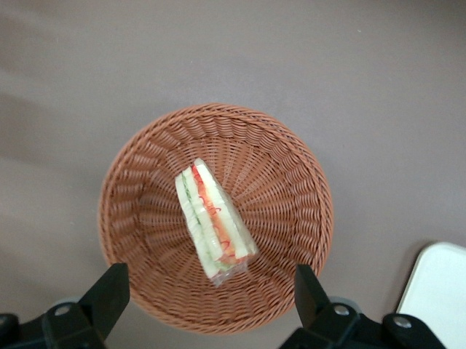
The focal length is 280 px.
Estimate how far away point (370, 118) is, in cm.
39.7
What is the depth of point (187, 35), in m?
0.38
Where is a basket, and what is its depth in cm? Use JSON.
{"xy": [291, 175], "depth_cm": 37.8}
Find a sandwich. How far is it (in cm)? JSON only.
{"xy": [213, 219], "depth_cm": 30.5}
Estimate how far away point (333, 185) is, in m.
0.41
